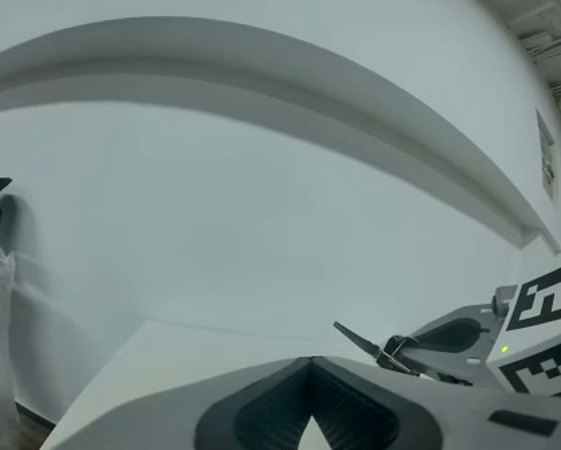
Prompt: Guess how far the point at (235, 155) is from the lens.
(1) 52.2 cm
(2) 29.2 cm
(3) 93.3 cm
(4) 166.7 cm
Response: 1

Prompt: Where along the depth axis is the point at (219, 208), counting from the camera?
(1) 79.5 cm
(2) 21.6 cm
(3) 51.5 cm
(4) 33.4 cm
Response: 3

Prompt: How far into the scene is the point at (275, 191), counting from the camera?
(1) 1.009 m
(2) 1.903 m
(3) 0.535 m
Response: 3

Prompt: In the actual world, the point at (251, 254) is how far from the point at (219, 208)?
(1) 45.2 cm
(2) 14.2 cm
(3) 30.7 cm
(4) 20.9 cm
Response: 2

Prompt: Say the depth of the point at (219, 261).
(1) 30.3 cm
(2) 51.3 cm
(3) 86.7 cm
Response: 2

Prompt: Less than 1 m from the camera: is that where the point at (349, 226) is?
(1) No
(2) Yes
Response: 2

